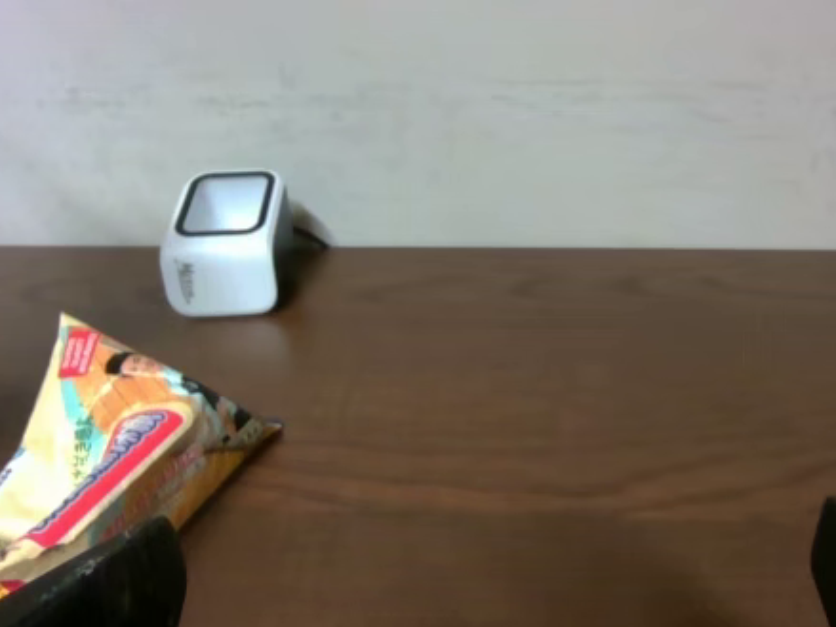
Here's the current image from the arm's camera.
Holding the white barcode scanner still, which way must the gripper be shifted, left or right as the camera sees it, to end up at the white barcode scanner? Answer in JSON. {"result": "left"}
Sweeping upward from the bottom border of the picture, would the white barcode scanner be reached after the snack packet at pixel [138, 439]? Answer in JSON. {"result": "yes"}
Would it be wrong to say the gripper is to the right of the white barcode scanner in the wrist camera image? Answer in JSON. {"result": "no"}
